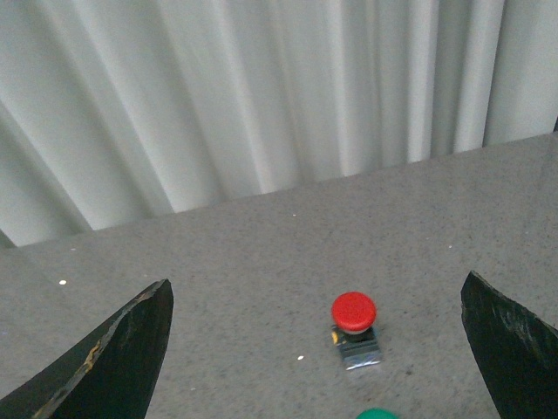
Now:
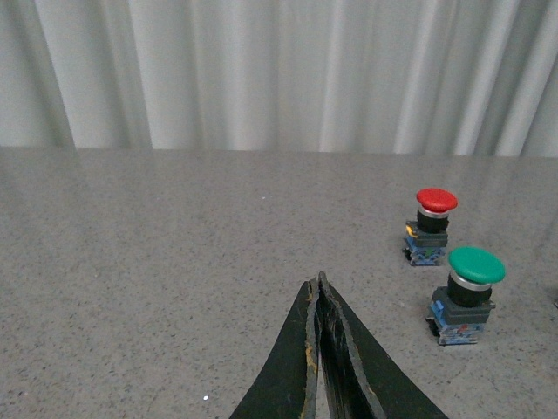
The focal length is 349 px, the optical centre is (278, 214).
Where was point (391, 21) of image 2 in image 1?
[298, 38]
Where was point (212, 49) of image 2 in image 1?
[113, 116]
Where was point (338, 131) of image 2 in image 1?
[276, 166]
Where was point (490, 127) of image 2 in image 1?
[443, 119]
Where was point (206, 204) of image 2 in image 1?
hidden
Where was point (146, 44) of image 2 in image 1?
[39, 134]
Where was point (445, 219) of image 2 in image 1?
[367, 331]
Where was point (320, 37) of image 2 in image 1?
[223, 78]
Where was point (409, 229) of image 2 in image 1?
[335, 337]
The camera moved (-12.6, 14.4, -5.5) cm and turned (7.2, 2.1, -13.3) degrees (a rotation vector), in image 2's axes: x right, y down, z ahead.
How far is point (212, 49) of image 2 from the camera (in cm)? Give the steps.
Same point in image 1: (113, 116)
Lens distortion: small
Corrected for the turn = (113, 116) rotated by (-7.2, -2.1, 13.3) degrees = (125, 125)
Disparity in x = 125 - 212 = -87 px
Pixels from centre = 125 - 278 = -153 px
Depth = (focal length * move right - pixels from centre * move ahead) / disparity = (349 * (-12.6) - (-153) * (-5.5)) / (-87) = (-4397.4 - 841.5) / (-87) = -5238.9 / (-87) = 60.2 cm
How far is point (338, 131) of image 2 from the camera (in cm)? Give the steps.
Same point in image 1: (276, 166)
Lens distortion: small
Corrected for the turn = (276, 166) rotated by (-7.2, -2.1, 13.3) degrees = (269, 209)
Disparity in y = 209 - 131 = 78 px
Pixels from centre = 209 - 214 = -5 px
Depth = (focal length * move down - pixels from centre * move ahead) / disparity = (349 * 14.4 - (-5) * (-5.5)) / 78 = (5025.6 - 27.5) / 78 = 4998.1 / 78 = 64.1 cm
